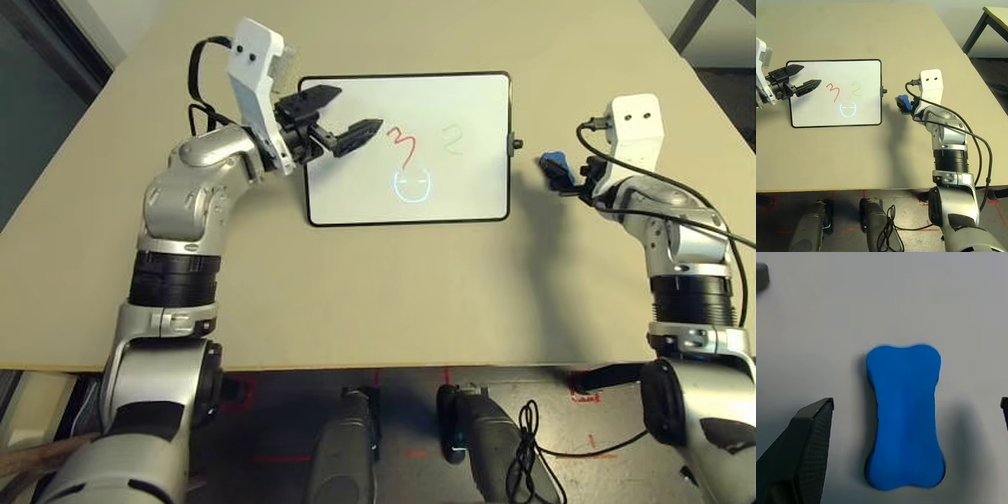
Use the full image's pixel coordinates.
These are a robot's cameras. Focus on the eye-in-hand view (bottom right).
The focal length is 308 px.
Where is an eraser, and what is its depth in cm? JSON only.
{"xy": [905, 417], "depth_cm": 15.7}
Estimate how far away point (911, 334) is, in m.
0.179
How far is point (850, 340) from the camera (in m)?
0.175
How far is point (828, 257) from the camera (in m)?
0.186
